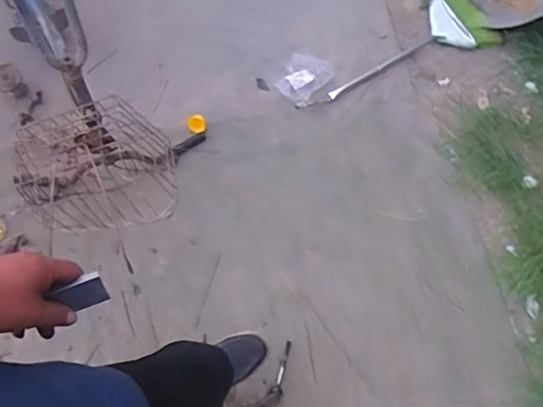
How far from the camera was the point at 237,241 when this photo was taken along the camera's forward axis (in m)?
1.460

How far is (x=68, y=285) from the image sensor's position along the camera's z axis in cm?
53.8

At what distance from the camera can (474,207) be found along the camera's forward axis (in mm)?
1531

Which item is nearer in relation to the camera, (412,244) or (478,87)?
(412,244)

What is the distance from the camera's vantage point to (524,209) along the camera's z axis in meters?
1.497

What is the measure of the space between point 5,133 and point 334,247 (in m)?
1.015

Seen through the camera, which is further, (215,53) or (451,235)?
(215,53)

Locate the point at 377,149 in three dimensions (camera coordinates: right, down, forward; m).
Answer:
(0.303, -0.156, 1.589)

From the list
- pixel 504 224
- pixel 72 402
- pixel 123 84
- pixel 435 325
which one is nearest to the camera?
pixel 72 402

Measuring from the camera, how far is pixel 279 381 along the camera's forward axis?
1303mm

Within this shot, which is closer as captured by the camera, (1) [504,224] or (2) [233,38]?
(1) [504,224]

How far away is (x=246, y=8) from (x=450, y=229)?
3.158 ft

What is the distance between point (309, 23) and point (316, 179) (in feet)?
1.838

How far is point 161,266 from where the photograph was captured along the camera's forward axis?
4.646 feet

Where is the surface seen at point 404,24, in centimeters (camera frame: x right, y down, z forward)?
(42.6, -57.4, 178.4)

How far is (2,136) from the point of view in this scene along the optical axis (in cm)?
158.6

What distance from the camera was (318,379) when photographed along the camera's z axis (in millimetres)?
1298

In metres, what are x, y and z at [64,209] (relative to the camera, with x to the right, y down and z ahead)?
(-0.486, 0.015, 1.261)

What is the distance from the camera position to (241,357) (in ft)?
3.789

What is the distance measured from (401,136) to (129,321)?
3.017 ft

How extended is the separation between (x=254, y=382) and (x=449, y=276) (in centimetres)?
56.0

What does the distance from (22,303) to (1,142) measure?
1275 mm

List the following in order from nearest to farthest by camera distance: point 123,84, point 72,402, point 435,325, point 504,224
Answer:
point 72,402 → point 435,325 → point 504,224 → point 123,84
